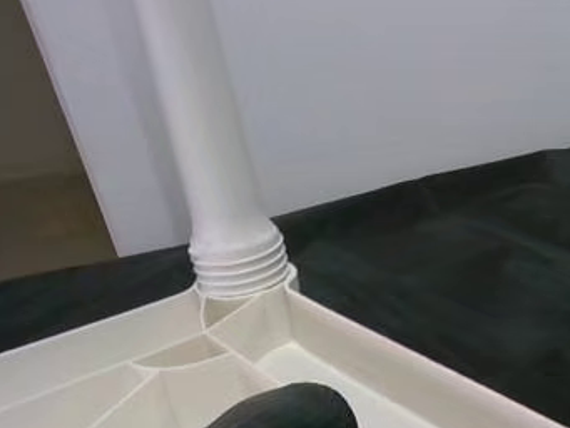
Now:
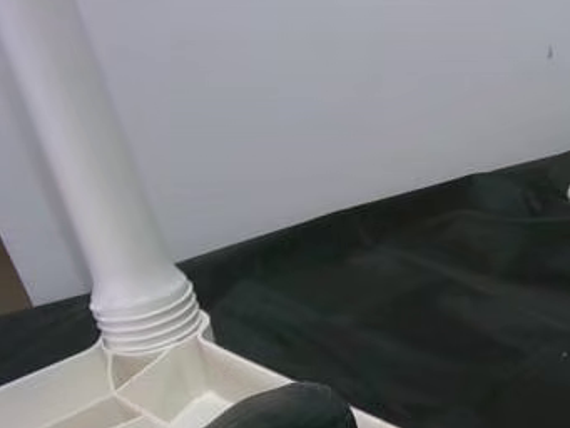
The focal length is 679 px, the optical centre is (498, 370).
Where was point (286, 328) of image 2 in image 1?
[357, 286]
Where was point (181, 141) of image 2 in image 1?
[267, 105]
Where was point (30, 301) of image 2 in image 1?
[124, 251]
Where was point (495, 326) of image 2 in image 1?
[559, 293]
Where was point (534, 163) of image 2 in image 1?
out of view
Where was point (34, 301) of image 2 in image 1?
[126, 252]
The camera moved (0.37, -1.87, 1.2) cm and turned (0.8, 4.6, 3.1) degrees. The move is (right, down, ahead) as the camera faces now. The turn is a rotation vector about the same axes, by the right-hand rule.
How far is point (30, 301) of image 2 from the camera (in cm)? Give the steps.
In image 1: (124, 251)
Lens distortion: too large to triangulate
Depth ~ 50.8 cm
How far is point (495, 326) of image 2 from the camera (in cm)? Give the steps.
In image 1: (559, 293)
Lens distortion: small
With the camera's turn undone = (559, 293) rotated by (-0.8, -4.6, -3.1) degrees = (500, 301)
Parallax in y = 301 - 326 = -25 px
Pixels from centre = 301 - 370 = -69 px
Depth = (focal length * move down - pixels from centre * move ahead) / parallax = (679 * (-1.87) - (-69) * 1.2) / (-25) = (-1269.73 - (-82.8)) / (-25) = -1186.93 / (-25) = 47.5 cm
